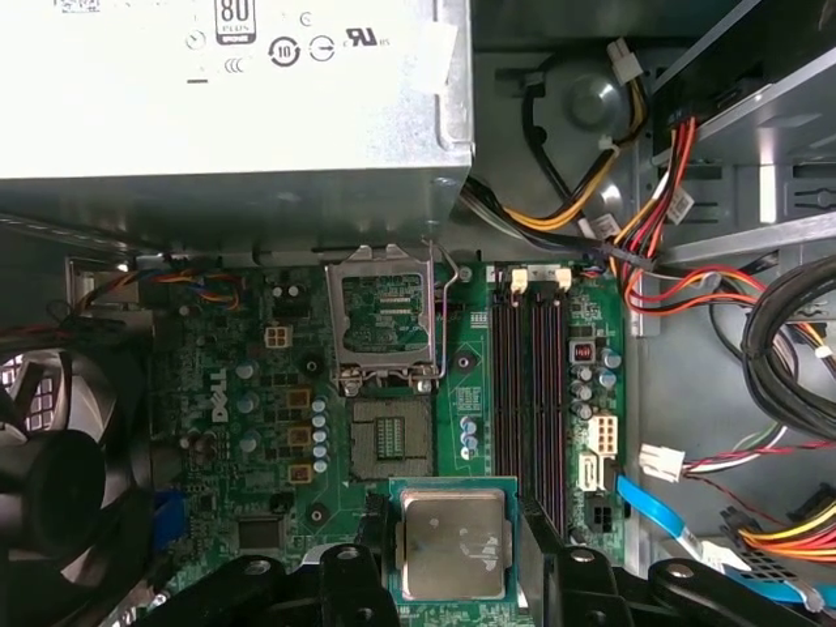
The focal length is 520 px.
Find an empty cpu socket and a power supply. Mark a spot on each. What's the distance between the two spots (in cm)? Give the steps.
Empty cpu socket: pixel (392, 438), depth ~ 25.3 cm
Power supply: pixel (234, 92), depth ~ 11.1 cm
Gap in the image plane ~ 11.1 cm
Depth gap = 25.3 - 11.1 = 14.2 cm
Total distance = sqrt(gap in the image plane**2 + depth gap**2) = sqrt(11.1**2 + 14.2**2) = 18.0 cm
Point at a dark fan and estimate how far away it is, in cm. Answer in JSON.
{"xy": [52, 469], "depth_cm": 14.9}
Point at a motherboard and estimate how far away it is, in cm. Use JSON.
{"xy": [248, 392], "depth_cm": 24.9}
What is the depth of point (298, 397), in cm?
24.9
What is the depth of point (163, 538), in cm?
24.2
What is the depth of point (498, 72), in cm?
26.2
